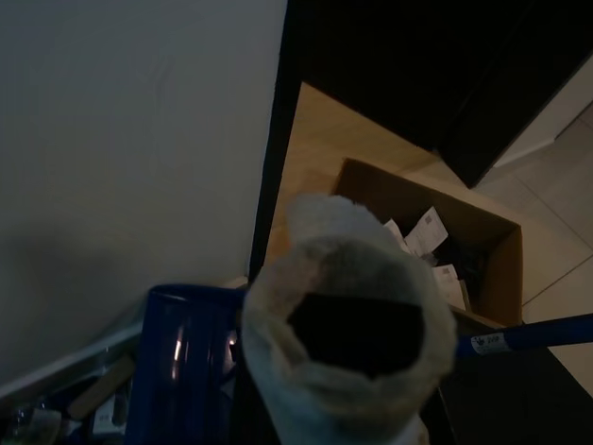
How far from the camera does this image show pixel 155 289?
0.580m

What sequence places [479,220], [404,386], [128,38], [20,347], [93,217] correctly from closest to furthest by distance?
[404,386] → [128,38] → [93,217] → [20,347] → [479,220]

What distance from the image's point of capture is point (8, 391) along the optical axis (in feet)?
1.836

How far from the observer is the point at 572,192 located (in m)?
1.187

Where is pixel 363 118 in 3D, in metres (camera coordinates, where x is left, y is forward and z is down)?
(-0.205, 1.183, -0.321)

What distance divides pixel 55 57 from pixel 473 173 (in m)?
1.045

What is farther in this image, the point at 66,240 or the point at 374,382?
the point at 66,240

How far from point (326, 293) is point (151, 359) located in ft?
1.839

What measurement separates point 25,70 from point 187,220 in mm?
258

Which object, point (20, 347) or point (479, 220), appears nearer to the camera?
point (20, 347)

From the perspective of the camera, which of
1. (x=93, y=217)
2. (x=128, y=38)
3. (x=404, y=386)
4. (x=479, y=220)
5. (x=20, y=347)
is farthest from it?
(x=479, y=220)

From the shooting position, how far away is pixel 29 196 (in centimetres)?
33.2

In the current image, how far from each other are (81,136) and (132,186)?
0.083 metres

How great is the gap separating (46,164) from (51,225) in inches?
3.11

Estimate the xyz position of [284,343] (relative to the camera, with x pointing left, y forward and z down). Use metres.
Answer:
(0.003, 0.084, 0.026)

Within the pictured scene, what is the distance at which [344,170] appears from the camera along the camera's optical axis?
2.871ft

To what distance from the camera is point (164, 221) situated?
1.517ft

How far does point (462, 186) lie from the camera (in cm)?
110.1

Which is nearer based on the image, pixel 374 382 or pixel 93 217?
pixel 374 382

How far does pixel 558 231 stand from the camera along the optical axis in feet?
3.549

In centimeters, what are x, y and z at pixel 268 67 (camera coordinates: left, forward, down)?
(2.7, 36.7, -14.8)

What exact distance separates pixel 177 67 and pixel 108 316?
408mm

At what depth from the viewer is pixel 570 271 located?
101.1 cm
